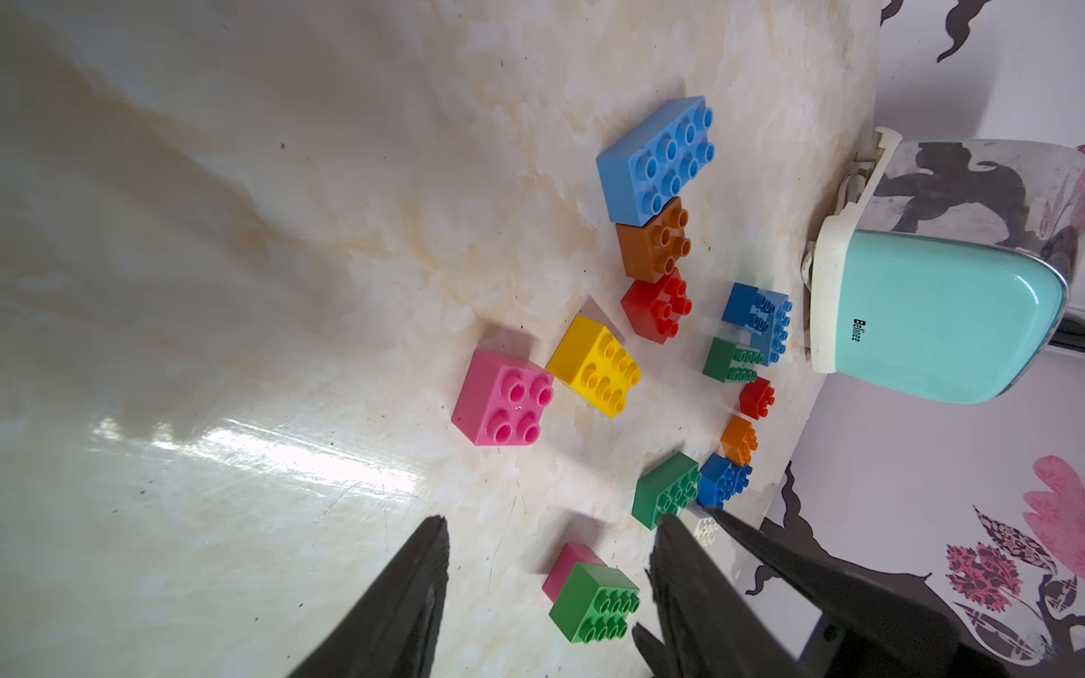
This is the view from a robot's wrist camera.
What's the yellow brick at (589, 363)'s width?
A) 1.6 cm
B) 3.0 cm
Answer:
B
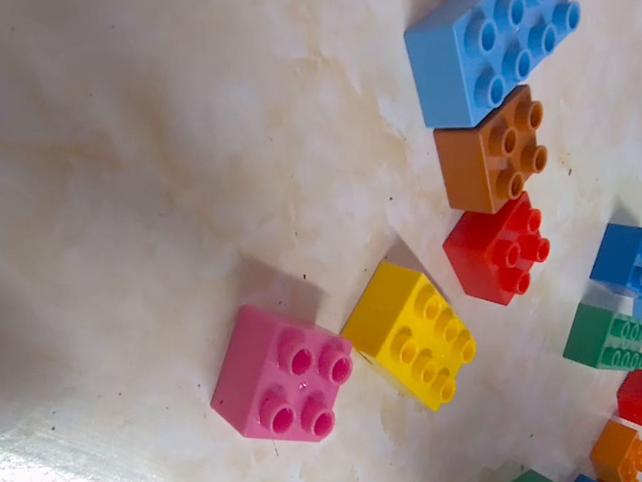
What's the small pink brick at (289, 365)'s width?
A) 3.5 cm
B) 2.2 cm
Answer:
A
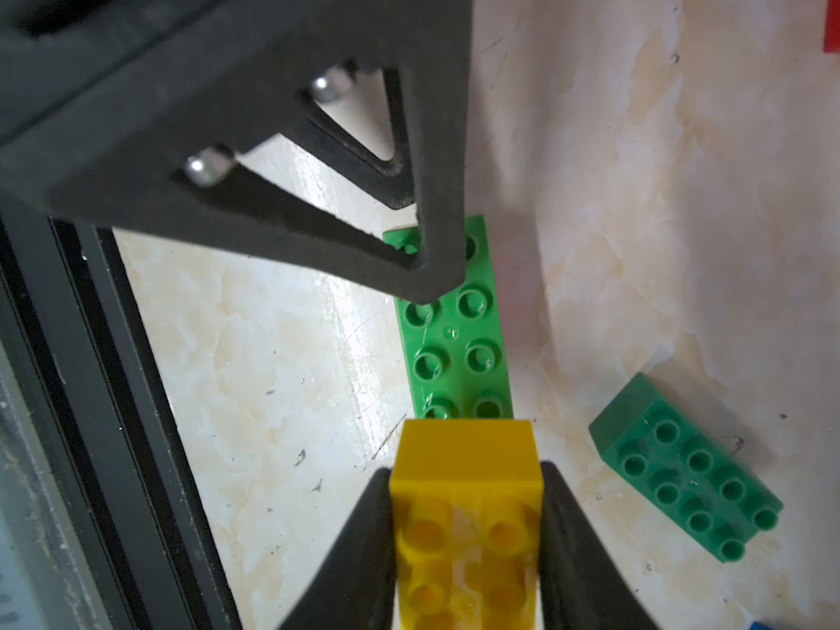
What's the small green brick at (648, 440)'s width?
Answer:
3.0 cm
